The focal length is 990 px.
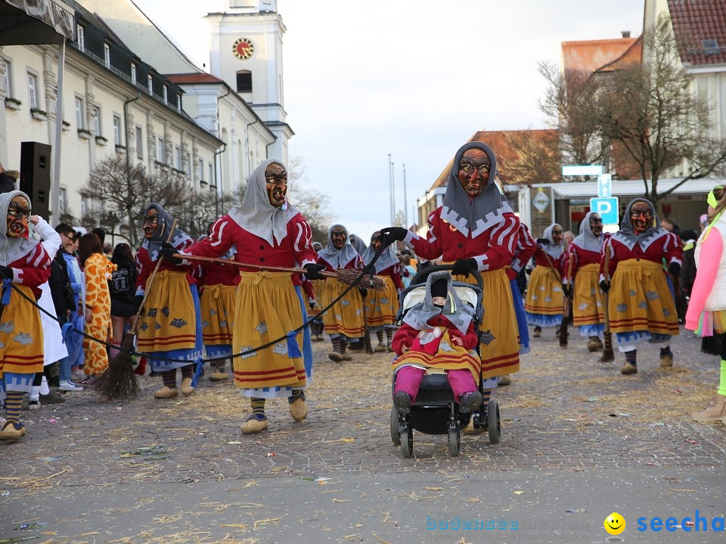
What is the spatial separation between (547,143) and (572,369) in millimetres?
28031

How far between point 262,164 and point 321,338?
13.4 meters

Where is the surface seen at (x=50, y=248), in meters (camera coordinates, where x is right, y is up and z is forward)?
(-2.91, 0.21, 9.20)

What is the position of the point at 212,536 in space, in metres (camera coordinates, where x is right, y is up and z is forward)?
(-0.78, -1.37, 5.10)

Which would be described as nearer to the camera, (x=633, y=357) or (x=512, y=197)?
(x=633, y=357)

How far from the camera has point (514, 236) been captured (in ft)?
26.6

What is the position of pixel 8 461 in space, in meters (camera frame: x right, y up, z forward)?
(-2.70, -1.44, 7.55)

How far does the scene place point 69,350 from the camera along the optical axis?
41.2 ft

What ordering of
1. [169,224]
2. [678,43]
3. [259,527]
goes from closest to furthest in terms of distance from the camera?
[259,527], [169,224], [678,43]

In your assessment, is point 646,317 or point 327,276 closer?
point 327,276

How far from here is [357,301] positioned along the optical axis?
54.1ft

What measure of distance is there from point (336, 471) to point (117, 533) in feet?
5.86

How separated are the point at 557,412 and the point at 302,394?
2.36 metres

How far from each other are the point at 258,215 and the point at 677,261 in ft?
19.3

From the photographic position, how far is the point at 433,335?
724 cm

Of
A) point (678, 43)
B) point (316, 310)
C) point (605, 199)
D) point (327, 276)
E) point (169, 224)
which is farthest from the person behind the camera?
point (678, 43)

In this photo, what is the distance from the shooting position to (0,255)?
344 inches

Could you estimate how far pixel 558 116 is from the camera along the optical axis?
39.0m

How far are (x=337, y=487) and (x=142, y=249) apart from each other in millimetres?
6429

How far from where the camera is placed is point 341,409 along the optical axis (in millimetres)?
9799

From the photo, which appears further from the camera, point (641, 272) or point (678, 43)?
point (678, 43)

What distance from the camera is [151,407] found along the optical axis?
1050 centimetres

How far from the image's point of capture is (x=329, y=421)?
8.98 metres
